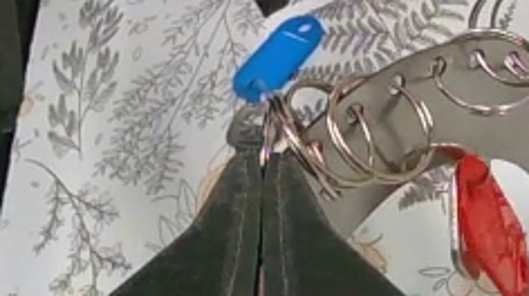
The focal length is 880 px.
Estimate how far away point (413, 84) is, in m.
0.176
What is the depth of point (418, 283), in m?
0.288
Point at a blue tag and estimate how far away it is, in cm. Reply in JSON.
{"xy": [274, 63], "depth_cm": 36.8}
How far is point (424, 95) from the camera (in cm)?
17.7
